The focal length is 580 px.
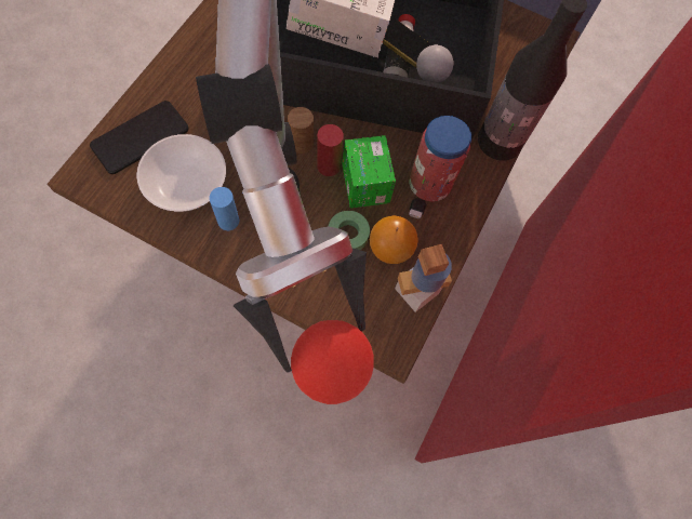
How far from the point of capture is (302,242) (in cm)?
53.1

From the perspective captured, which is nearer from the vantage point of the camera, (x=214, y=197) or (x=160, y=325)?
(x=214, y=197)

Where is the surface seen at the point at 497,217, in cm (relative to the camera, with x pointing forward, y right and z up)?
(170.7, 44.5, 12.2)

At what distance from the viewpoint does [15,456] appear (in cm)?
140.4

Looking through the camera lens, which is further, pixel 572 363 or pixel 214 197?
pixel 214 197

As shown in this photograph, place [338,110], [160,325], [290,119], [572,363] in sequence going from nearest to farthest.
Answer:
[572,363]
[290,119]
[338,110]
[160,325]

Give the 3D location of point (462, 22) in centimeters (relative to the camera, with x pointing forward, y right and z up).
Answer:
(106.5, 21.3, 43.4)

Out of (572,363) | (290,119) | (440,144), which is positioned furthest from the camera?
(290,119)

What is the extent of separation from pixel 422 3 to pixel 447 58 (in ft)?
0.844

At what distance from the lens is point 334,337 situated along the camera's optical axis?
56.0cm

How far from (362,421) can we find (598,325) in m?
0.941

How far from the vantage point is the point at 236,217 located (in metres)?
0.875

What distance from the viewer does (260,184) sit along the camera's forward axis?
1.672 ft

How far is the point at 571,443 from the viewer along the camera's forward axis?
1.484 meters

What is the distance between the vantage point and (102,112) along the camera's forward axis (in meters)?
1.765

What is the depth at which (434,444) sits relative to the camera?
1.273m

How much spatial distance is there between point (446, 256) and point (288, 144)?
253mm

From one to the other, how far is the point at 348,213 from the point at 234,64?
0.435 meters

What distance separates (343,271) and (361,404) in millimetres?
979

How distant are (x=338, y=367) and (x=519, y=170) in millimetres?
1381

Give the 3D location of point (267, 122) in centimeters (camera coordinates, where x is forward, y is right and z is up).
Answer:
(49.5, -6.7, 11.6)

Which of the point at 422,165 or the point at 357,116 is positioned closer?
the point at 422,165

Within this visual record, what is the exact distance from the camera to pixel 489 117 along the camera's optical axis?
914mm
